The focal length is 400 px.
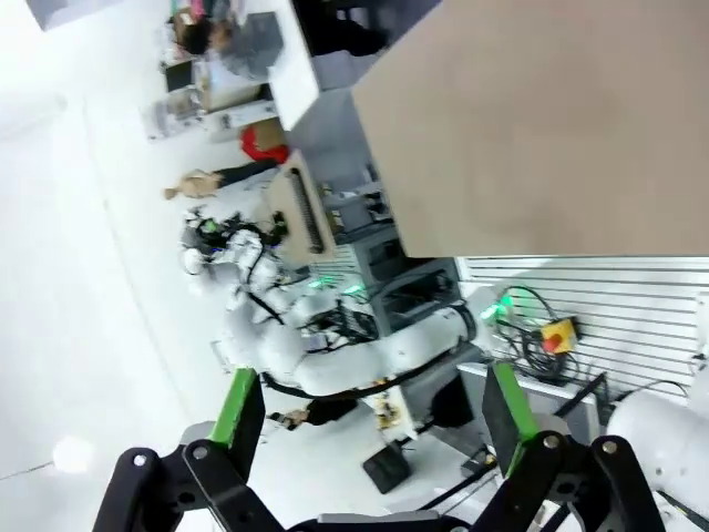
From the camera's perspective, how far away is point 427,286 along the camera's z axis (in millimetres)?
2696

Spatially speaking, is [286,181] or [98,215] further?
[98,215]

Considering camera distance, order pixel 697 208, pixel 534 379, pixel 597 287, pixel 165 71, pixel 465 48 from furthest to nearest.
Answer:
pixel 165 71, pixel 534 379, pixel 597 287, pixel 465 48, pixel 697 208

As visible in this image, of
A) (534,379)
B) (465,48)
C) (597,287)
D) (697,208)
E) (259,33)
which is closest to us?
(697,208)

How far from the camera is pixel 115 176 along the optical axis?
4421 millimetres

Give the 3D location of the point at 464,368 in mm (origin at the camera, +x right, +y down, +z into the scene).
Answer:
(388, 344, 1385)

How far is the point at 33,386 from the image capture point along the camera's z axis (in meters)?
3.89

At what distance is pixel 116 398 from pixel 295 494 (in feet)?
8.97

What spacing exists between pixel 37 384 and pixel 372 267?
4.70 meters

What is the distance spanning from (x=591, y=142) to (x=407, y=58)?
55.3cm

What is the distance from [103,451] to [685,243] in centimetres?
598.2

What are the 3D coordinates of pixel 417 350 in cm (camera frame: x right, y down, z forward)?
(16.0, 20.7, 104.3)

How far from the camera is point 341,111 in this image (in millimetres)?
3347

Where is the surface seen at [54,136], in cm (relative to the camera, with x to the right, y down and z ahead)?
(-390.7, -175.5, 395.4)

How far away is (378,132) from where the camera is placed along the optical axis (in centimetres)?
120.1

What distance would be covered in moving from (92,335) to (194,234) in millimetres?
4283

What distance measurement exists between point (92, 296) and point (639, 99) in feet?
17.75

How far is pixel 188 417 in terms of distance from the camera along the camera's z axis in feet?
15.90

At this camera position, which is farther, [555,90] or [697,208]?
[555,90]

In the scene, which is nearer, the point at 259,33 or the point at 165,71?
the point at 259,33

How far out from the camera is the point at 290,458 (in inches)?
154.12

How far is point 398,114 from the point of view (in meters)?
1.07

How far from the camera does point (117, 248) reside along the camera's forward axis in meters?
4.47
